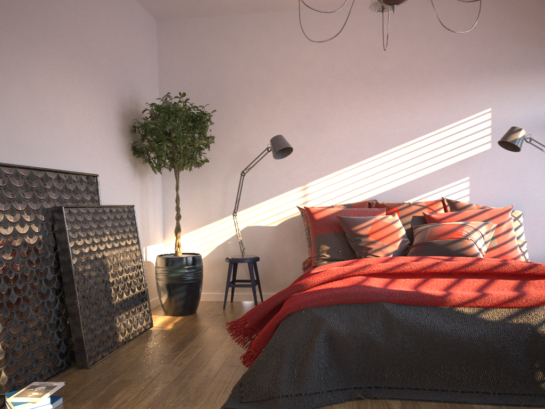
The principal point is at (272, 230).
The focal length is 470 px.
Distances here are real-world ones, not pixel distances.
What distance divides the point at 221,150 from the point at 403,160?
5.97 ft

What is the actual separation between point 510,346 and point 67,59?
3.25 m

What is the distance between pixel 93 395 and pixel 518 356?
2.18m

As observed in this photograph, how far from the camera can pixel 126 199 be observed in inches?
163

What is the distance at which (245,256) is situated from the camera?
4590mm

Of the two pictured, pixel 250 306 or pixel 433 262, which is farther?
pixel 250 306

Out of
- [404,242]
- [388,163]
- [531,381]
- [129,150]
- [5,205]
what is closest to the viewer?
[531,381]

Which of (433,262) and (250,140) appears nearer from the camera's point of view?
(433,262)

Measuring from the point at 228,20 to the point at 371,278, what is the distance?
3.30m

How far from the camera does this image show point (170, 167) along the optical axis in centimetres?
433

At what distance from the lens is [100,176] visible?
12.1 feet

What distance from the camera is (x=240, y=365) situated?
9.65 ft

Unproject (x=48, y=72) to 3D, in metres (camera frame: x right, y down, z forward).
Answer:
(-1.44, -1.02, 3.03)

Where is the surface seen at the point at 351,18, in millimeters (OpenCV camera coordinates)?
(766, -2063, 4599)

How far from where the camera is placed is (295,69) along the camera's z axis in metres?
4.70

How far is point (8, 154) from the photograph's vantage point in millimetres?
2653

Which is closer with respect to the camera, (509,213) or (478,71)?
(509,213)

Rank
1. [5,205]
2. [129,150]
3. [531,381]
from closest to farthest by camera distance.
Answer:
[531,381]
[5,205]
[129,150]

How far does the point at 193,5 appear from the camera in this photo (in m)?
4.51

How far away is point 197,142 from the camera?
4052 mm

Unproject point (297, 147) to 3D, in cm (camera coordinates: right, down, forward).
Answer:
(25, -83, 474)

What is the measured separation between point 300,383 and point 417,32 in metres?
3.66

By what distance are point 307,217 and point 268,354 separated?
199 centimetres
